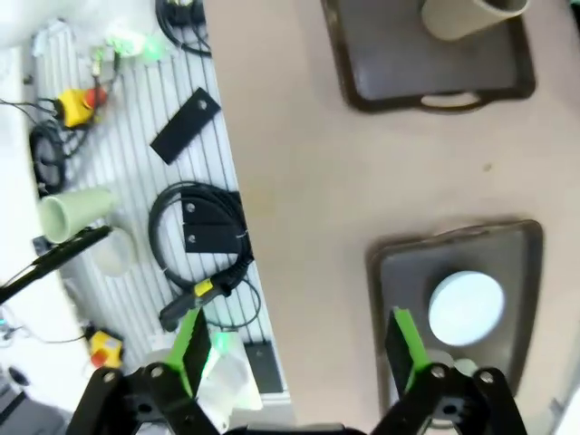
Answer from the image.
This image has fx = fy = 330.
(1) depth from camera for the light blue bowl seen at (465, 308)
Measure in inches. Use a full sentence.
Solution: The camera sees the light blue bowl seen at (465, 308) at a depth of 16.1 inches.
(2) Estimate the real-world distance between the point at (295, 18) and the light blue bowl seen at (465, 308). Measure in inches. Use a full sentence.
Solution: Measured point to point, the point at (295, 18) and the light blue bowl seen at (465, 308) are 18.1 inches apart.
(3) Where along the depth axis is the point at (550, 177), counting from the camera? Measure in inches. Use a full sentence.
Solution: Measured from the camera, the point at (550, 177) is 15.6 inches away.
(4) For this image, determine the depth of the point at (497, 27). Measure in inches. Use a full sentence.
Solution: From where the picture was taken, the point at (497, 27) is about 13.5 inches away.
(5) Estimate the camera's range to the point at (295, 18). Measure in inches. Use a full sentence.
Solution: From the lens, the point at (295, 18) is about 15.0 inches away.
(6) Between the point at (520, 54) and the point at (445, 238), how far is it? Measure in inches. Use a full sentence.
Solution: The direct distance between the point at (445, 238) and the point at (520, 54) works out to 11.8 inches.
